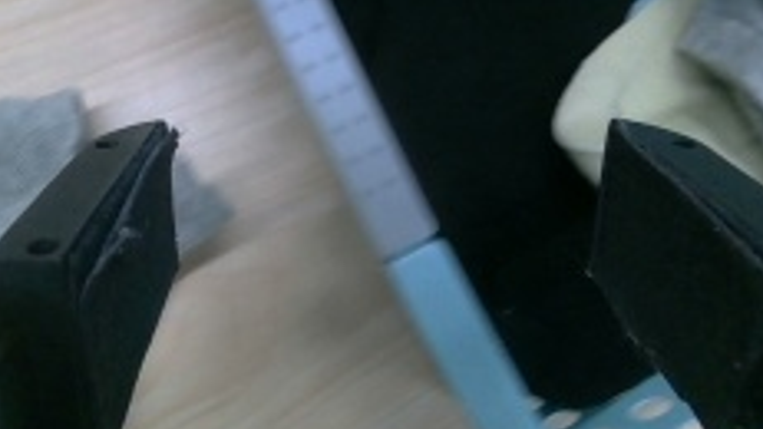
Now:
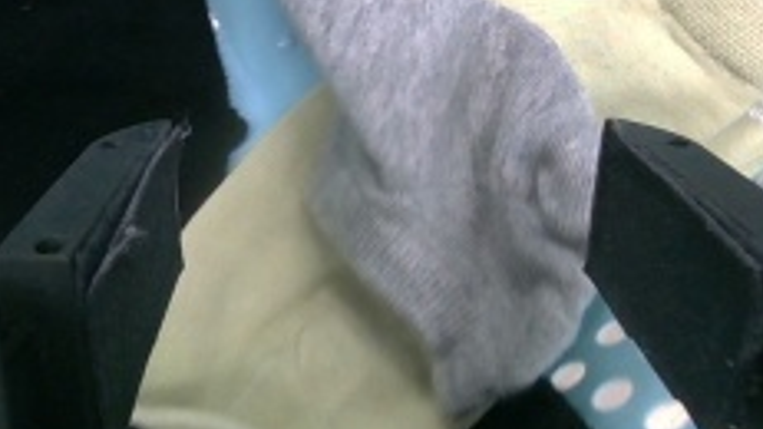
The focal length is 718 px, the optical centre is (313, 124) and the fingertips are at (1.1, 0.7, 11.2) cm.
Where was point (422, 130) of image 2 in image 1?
out of view
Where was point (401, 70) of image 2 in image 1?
out of view
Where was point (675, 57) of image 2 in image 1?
out of view
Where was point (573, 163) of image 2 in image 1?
out of view
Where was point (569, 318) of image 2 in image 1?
out of view
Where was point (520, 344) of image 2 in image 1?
out of view
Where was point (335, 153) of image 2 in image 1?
[716, 14]
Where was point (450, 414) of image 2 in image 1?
out of view
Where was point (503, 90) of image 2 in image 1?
out of view
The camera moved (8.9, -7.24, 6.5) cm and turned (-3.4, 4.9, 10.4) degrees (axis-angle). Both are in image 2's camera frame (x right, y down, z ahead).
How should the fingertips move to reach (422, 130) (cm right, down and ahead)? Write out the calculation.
Match in image 1: out of view, so can't triangulate
Depth by eye ≈ 13.5 cm
Right of the camera = (x - centre x) * depth / focal length = (422 - 313) * 13.5 / 718 = 2.0 cm
Down from the camera = (y - centre y) * depth / focal length = (130 - 124) * 13.5 / 718 = 0.1 cm
From the fingertips = (right, down, depth) - fingertips = (2.0, 0.1, 13.5) - (1.1, 0.7, 11.2) = (0.9, -0.6, 2.3) cm
Between the fingers? no
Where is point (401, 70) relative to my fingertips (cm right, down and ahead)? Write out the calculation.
Match in image 1: out of view, so can't triangulate
Depth by eye ≈ 13.5 cm
Right of the camera = (x - centre x) * depth / focal length = (401 - 313) * 13.5 / 718 = 1.7 cm
Down from the camera = (y - centre y) * depth / focal length = (70 - 124) * 13.5 / 718 = -1.0 cm
From the fingertips = (right, down, depth) - fingertips = (1.7, -1.0, 13.5) - (1.1, 0.7, 11.2) = (0.6, -1.7, 2.3) cm
Between the fingers? no
